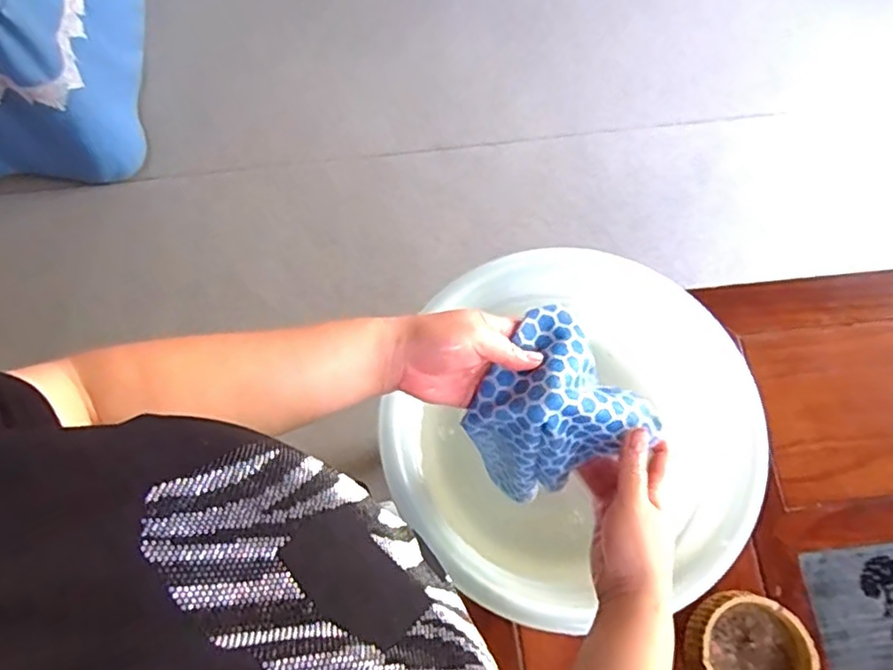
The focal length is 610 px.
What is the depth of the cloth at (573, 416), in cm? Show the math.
Endpoints: (533, 308), (654, 444)
Real size ≈ 16.0 cm
Size in pixels = sqrt((654 - 533)^2 + (444 - 308)^2) = 182 px
Depth = focal length * real size / size in pixels = 610 * 16.0 / 182 = 53.6 cm
